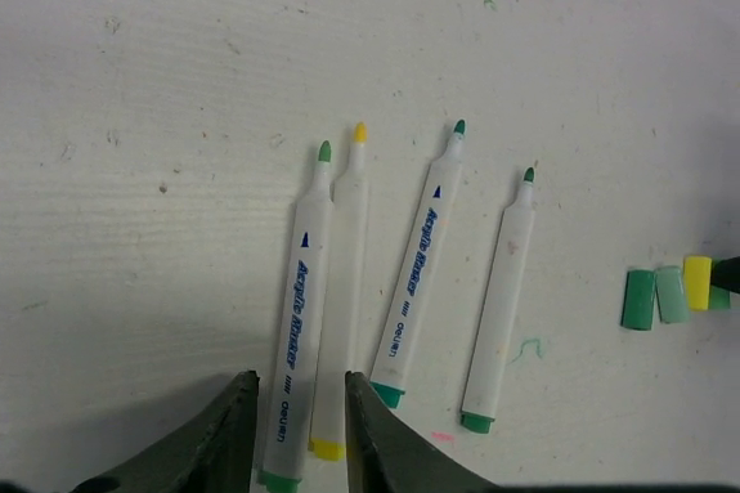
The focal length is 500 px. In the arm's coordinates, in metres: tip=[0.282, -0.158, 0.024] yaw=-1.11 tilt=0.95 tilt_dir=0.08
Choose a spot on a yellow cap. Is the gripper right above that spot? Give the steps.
Yellow cap: at (695, 267)
Going straight down, the gripper lands at: (297, 376)
Offset right in the image: about 0.251 m
Offset up in the image: about 0.045 m
Image right, in the arm's axes = (cos(yaw), sin(yaw)) = (cos(-1.11), sin(-1.11)) = (0.445, -0.896)
Image up, in the arm's axes = (-sin(yaw), cos(yaw)) = (0.896, 0.445)
Move = offset right * image right + offset up * image up = 0.251 * (0.445, -0.896) + 0.045 * (0.896, 0.445) = (0.152, -0.205) m
Target = tip + move = (0.282, -0.158) + (0.152, -0.205) = (0.434, -0.363) m
Length of the move = sqrt(0.152^2 + (-0.205)^2) = 0.255 m
Lined up (within 0.02 m)? 0.255 >= 0.02, so no
